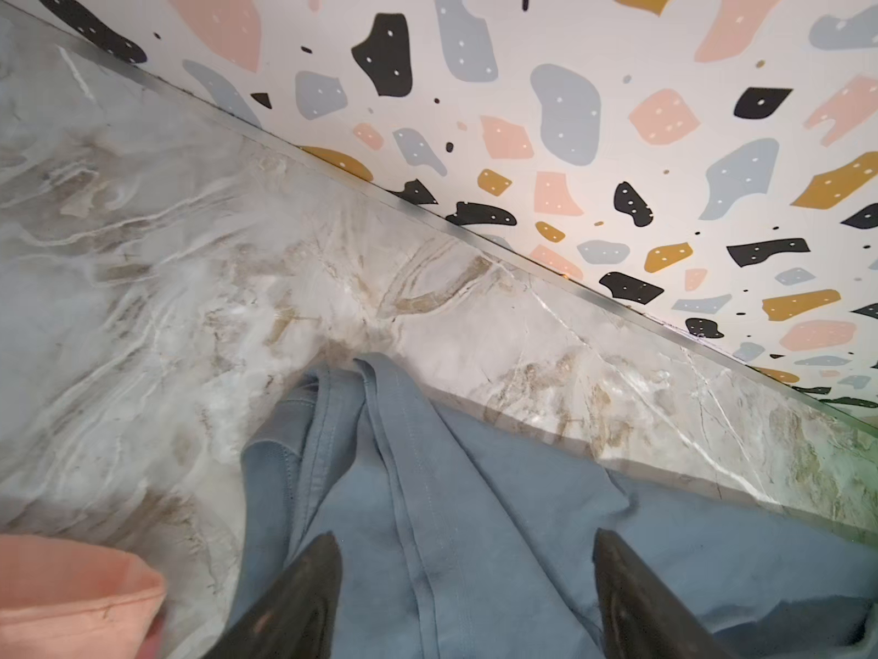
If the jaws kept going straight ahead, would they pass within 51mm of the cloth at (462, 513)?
No.
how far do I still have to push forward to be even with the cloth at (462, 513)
103mm.
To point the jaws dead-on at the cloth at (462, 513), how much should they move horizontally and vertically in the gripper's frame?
Left: 2mm, then down: 108mm.
